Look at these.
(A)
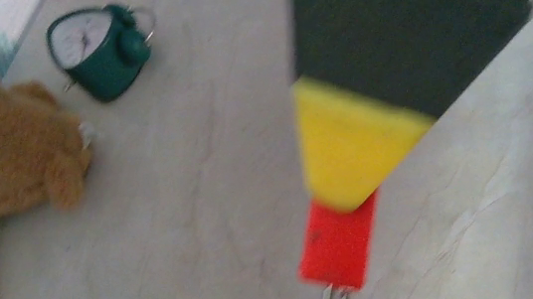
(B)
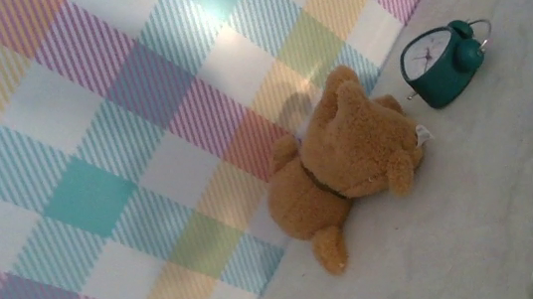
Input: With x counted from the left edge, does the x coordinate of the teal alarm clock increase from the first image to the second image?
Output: Yes.
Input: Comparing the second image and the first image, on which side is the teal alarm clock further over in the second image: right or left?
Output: Right.
